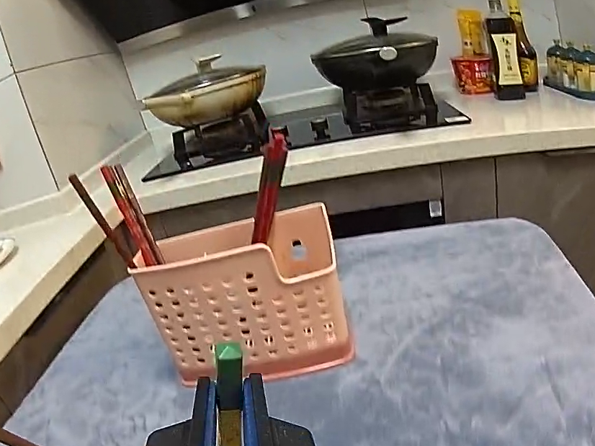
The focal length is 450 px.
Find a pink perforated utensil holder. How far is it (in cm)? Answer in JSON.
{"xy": [218, 286], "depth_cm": 39.7}
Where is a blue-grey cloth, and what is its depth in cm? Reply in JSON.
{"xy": [490, 387], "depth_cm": 33.7}
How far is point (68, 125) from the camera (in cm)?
102.5
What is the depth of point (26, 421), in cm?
49.1
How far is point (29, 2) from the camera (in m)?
0.867
